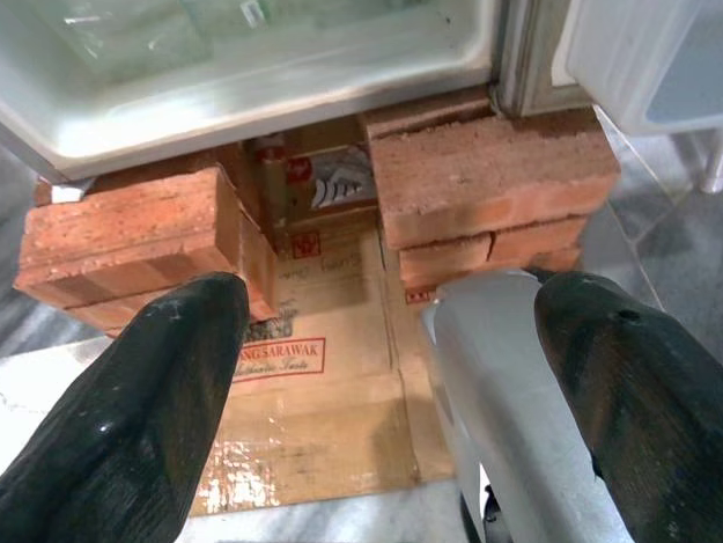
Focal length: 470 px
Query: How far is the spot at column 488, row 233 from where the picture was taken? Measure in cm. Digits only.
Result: 46
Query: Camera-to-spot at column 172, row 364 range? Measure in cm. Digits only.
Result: 6
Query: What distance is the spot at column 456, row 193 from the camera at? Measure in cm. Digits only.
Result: 41
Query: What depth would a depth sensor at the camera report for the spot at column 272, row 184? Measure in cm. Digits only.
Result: 69
